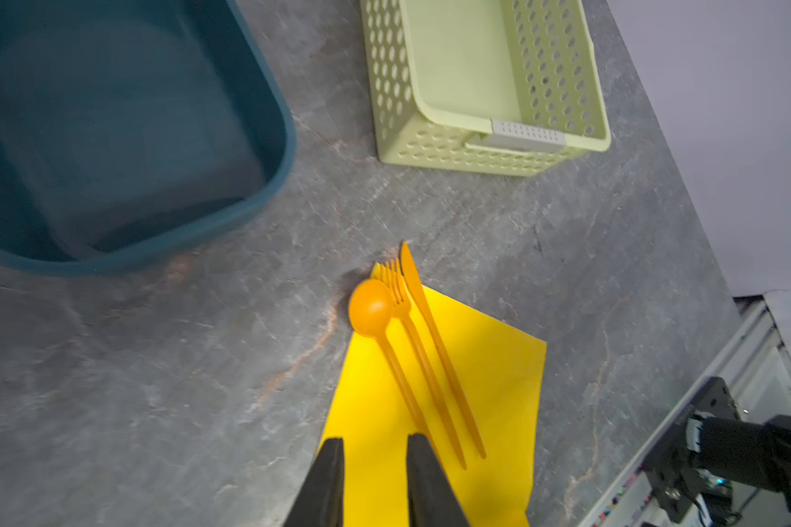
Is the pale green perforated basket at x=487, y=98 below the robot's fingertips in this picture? no
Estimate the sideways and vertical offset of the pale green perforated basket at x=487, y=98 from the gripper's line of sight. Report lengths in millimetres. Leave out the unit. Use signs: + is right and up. [+137, +95]
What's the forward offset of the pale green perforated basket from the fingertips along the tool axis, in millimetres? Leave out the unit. 340
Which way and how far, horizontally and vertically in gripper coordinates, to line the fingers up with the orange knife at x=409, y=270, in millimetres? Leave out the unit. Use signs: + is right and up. [+38, -33]
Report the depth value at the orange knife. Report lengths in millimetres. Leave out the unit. 279
